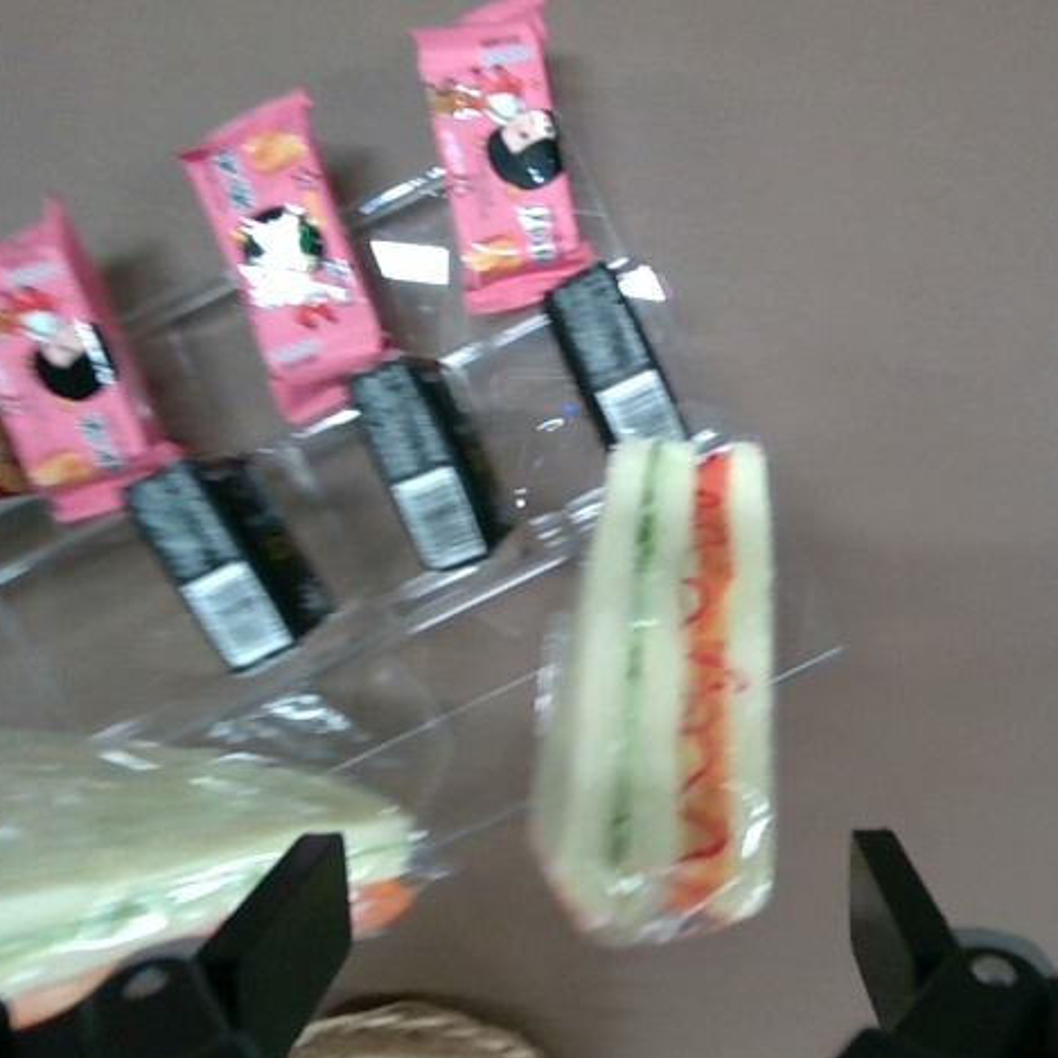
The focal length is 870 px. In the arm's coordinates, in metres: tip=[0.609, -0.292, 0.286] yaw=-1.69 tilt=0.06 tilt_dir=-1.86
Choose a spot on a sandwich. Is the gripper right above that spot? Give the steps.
Sandwich: at (664, 698)
Where the gripper would land: (608, 717)
Offset right in the image ≈ 0.015 m
Offset up in the image ≈ 0.002 m
Image right, in the arm's axes = (cos(yaw), sin(yaw)) = (cos(-1.69), sin(-1.69)) = (-0.119, -0.993)
Image up, in the arm's axes = (-sin(yaw), cos(yaw)) = (0.993, -0.119)
Move = offset right × image right + offset up × image up = 0.015 × (-0.119, -0.993) + 0.002 × (0.993, -0.119) = (0.000, -0.015) m
Goal = tip + move = (0.609, -0.292) + (0.000, -0.015) = (0.609, -0.307) m
Length of the move = √(0.000² + (-0.015)²) = 0.015 m
Lined up (within 0.02 m)? 0.015 < 0.02, so yes
